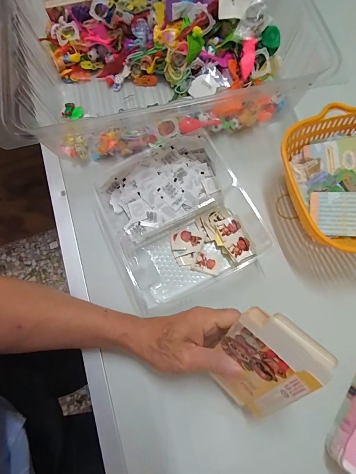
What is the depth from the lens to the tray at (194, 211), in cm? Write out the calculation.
Edges: (140, 152), (212, 283)
True span across the view: about 21.7 cm
Span in the image = sqrt((212 - 140)^2 + (283 - 152)^2) = 149 px
Focal length: about 270 px
Distance from the camera = focal length * true span / span in the image = 270 * 21.7 / 149 = 39.3 cm
